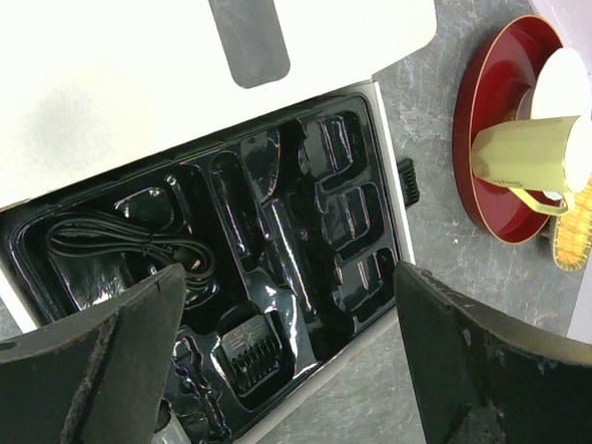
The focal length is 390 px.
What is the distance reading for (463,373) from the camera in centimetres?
8.9

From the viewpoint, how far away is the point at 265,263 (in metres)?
0.281

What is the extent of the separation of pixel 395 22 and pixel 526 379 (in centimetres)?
25.6

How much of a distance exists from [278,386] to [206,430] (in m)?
0.060

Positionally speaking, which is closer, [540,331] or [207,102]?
[540,331]

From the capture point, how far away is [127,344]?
0.095 metres

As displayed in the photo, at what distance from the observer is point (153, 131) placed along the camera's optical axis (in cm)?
20.8

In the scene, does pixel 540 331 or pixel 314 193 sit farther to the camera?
pixel 314 193

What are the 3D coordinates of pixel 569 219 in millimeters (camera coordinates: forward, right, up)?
(694, 486, 4)

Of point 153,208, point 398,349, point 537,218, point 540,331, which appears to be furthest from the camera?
point 537,218

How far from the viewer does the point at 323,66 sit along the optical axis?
0.878 feet

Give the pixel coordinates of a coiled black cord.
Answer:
[117,245]

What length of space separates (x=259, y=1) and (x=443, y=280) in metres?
0.396

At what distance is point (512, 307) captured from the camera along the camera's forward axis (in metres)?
0.633

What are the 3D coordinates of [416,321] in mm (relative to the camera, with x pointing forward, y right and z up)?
(121, 37, -30)

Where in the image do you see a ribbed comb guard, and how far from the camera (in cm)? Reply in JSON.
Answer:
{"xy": [252, 348], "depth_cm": 28.0}

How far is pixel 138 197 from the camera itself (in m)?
0.254

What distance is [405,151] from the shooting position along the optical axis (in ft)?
1.386
